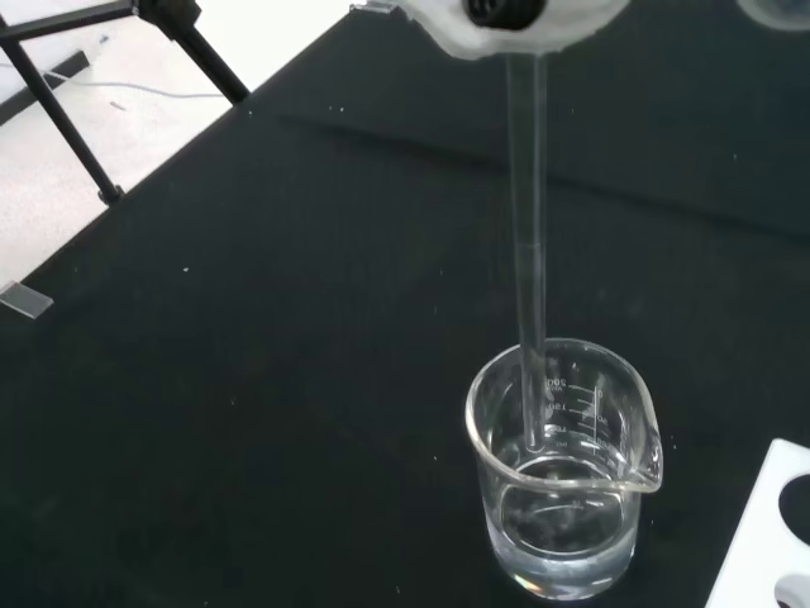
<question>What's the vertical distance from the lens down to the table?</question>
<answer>13.1 in.</answer>
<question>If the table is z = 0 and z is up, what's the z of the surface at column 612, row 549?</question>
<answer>1.4 in.</answer>
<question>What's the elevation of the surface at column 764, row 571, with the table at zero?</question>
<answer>3.4 in.</answer>
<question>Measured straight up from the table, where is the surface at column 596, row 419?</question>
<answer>2.1 in.</answer>
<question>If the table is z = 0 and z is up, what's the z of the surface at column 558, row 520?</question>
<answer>2.8 in.</answer>
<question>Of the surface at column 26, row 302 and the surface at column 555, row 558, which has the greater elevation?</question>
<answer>The surface at column 555, row 558.</answer>
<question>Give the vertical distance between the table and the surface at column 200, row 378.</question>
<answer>0.0 in.</answer>
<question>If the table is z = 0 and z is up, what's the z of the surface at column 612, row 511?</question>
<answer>2.4 in.</answer>
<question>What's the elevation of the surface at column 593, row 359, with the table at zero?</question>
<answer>3.6 in.</answer>
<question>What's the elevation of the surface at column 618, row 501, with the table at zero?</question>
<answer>2.5 in.</answer>
